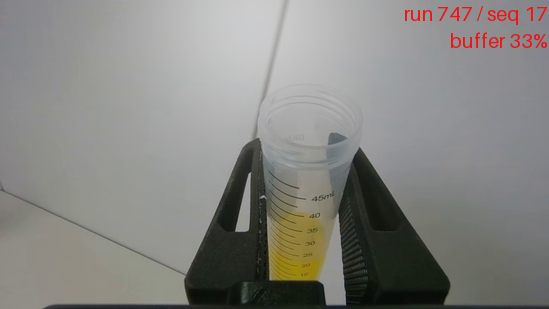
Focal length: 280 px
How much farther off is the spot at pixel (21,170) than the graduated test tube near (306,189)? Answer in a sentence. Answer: Relative to the camera, the spot at pixel (21,170) is deeper than the graduated test tube near (306,189) by 32.5cm.
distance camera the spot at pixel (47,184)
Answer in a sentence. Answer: The scene depth at the spot at pixel (47,184) is 41.8cm.
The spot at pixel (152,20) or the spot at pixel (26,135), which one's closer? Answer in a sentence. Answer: Of the two, the spot at pixel (26,135) and the spot at pixel (152,20), the one nearest the camera is the spot at pixel (152,20).
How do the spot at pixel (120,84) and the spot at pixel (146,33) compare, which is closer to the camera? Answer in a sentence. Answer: Looking at the spot at pixel (120,84) and the spot at pixel (146,33), the camera sits closer to the spot at pixel (146,33).
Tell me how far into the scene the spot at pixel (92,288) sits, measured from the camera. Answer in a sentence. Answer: From where the picture was taken, the spot at pixel (92,288) is about 37.4cm away.
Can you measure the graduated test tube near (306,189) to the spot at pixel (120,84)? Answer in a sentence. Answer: The real-world distance between the graduated test tube near (306,189) and the spot at pixel (120,84) is approximately 26.4cm.
